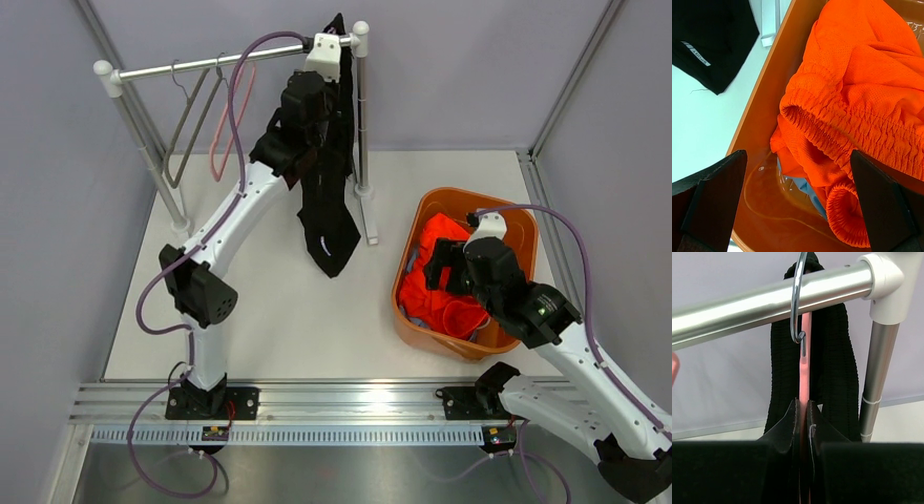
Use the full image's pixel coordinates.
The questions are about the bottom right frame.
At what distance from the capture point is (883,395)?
592 mm

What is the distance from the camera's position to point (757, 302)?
0.354 ft

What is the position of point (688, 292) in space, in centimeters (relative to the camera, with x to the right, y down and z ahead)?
(-16.9, -13.2, 32.3)

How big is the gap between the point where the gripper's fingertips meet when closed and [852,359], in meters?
0.059

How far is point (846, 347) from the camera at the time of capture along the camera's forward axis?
17.2 centimetres

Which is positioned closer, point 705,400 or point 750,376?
point 750,376

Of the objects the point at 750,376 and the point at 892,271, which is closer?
the point at 892,271

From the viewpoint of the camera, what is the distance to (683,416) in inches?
22.86

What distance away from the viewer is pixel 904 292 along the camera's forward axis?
0.406ft

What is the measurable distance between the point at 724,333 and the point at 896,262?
101 mm

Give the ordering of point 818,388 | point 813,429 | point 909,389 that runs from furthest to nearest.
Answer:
1. point 909,389
2. point 818,388
3. point 813,429

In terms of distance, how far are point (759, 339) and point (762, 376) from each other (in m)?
0.108

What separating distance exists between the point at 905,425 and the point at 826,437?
56.3cm

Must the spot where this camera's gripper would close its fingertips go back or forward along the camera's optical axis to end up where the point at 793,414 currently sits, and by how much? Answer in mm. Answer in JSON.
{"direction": "back", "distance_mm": 37}

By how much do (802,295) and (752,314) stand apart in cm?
2.9

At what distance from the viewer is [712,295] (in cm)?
33.0

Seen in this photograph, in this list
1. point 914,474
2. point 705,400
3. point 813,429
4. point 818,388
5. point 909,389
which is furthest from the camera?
point 909,389

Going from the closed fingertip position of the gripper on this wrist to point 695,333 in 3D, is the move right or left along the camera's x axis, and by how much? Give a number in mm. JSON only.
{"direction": "left", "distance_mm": 58}

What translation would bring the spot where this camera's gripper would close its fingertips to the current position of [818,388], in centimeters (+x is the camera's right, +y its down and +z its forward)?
(1.1, -1.2, 1.9)

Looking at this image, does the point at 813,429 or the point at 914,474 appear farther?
the point at 813,429

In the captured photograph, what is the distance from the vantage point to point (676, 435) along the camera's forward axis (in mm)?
628

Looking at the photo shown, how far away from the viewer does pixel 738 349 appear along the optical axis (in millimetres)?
420

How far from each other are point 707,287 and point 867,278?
0.284 metres

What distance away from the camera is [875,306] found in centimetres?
13.8

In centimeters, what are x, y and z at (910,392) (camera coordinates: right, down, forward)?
(33.8, 4.3, 59.4)

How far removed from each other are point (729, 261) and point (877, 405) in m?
0.280

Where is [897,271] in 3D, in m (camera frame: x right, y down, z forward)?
(0.056, -0.060, 0.112)
